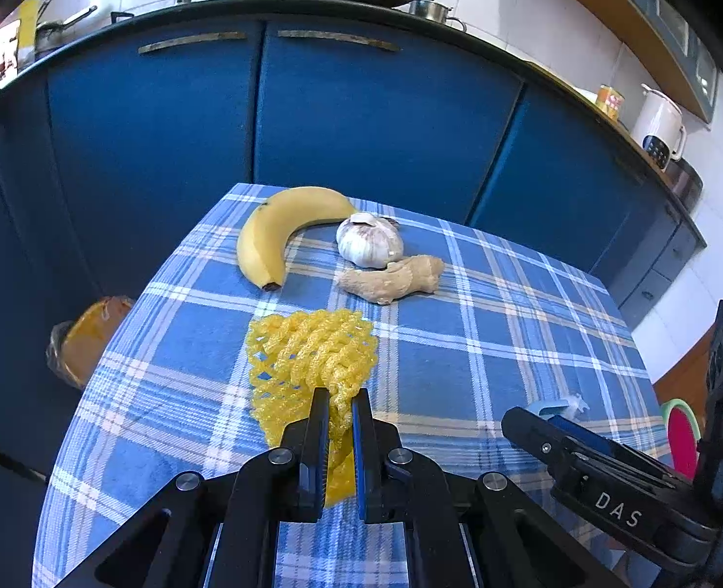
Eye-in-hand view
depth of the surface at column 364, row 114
~37.2 centimeters.

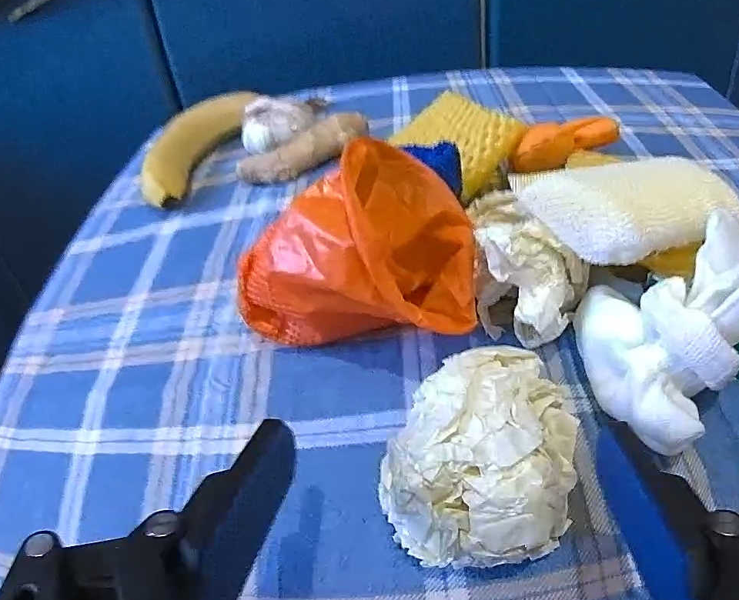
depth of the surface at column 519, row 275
~15.3 centimeters.

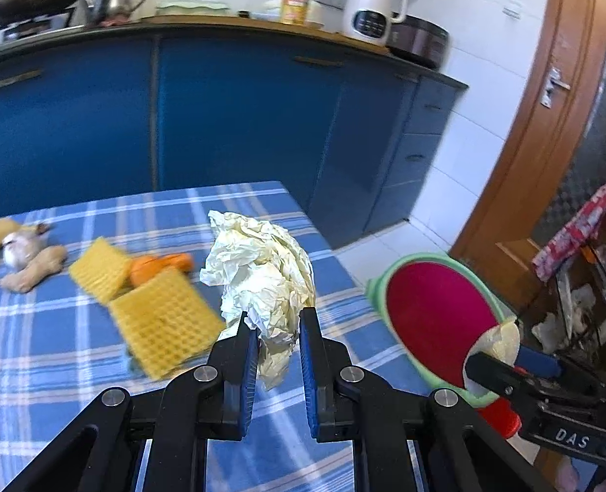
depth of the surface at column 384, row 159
~105.8 centimeters.

